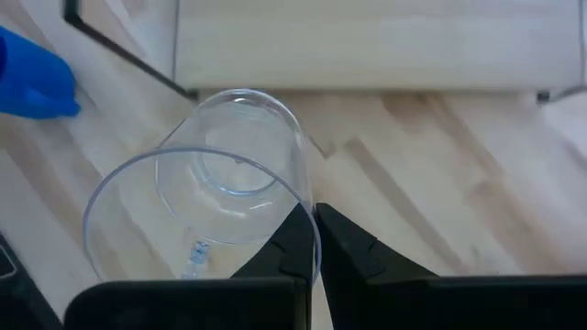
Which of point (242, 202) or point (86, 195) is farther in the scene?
point (86, 195)

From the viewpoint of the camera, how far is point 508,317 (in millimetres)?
37

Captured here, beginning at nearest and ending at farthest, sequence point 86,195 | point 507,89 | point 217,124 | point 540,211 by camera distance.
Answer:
point 217,124
point 507,89
point 540,211
point 86,195

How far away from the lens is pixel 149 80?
0.356 m

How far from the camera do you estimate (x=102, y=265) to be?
0.341 meters

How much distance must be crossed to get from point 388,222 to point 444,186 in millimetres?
73

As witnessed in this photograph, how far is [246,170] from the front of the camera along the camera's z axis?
0.172m

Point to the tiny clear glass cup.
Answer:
(220, 198)

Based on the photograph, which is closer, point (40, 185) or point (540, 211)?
point (540, 211)

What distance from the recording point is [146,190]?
0.345 meters

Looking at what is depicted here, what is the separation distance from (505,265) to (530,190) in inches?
3.40

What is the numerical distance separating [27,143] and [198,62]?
24.6 cm

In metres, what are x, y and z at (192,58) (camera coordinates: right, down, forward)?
(-0.105, -0.110, 0.311)

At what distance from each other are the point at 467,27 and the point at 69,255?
1.656 feet

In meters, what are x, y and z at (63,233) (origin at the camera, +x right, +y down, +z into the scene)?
(-0.272, 0.083, 0.351)

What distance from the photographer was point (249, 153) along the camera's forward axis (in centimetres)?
17.1

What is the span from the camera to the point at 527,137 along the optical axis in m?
0.326

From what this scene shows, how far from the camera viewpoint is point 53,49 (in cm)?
36.6
